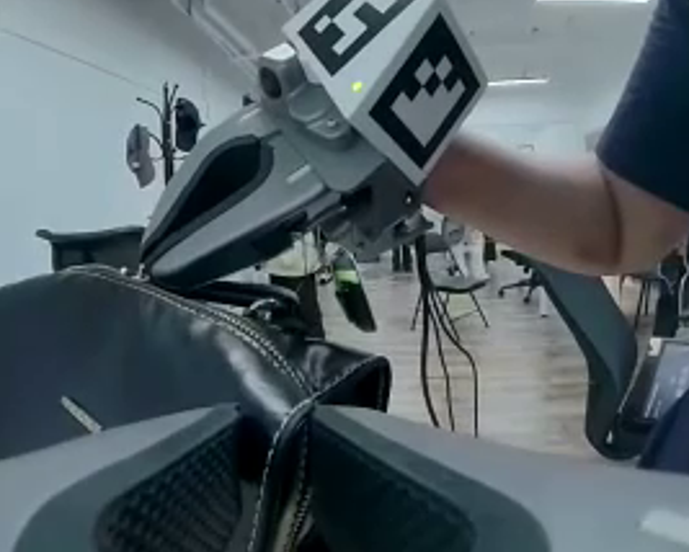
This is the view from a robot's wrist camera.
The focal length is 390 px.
the spot at pixel [140, 29] z-depth: 236 centimetres
larger camera distance the spot at pixel [194, 238] or the spot at pixel [494, 60]: the spot at pixel [494, 60]
more distant: the spot at pixel [158, 73] or the spot at pixel [27, 210]: the spot at pixel [158, 73]
depth difference (the spot at pixel [249, 9] farther than the spot at pixel [34, 153]): 195 centimetres
